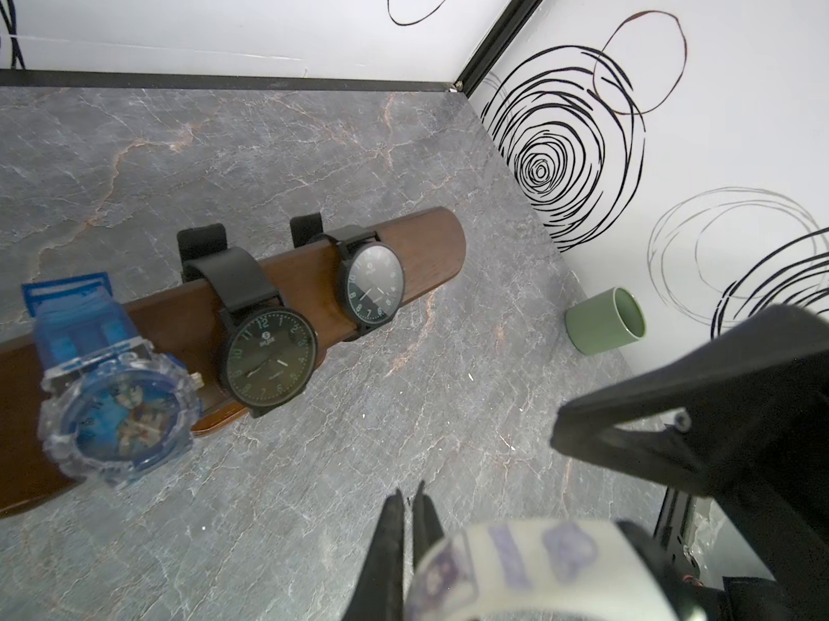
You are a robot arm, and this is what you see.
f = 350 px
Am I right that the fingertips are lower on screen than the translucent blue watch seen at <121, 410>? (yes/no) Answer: Yes.
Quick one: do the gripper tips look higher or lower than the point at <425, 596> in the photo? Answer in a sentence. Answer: In the photo, the gripper tips appear higher than the point at <425, 596>.
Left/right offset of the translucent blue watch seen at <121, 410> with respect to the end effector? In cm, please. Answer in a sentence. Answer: The side-to-side move that centers the gripper on the translucent blue watch seen at <121, 410> is 8.6 cm to the left.
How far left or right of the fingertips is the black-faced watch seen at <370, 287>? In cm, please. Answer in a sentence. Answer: Laterally, the black-faced watch seen at <370, 287> lies away from the gripper tips by 1.8 cm to the left.
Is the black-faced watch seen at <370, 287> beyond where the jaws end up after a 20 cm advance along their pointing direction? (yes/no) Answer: no
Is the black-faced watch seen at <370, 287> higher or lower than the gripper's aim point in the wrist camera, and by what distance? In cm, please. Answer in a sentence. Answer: The up/down offset of the black-faced watch seen at <370, 287> from the tool axis, in the end effector's frame, is 2.0 cm up.
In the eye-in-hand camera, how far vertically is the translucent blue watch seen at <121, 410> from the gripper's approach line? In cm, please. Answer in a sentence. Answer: The gripper-frame vertical offset from the gripper line to the translucent blue watch seen at <121, 410> comes out to 1.7 cm up.
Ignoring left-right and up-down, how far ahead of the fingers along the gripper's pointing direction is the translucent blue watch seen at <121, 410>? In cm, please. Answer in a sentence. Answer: The forward offset of the translucent blue watch seen at <121, 410> from the gripper's fingertips along the gripper's axis is 1.9 cm.
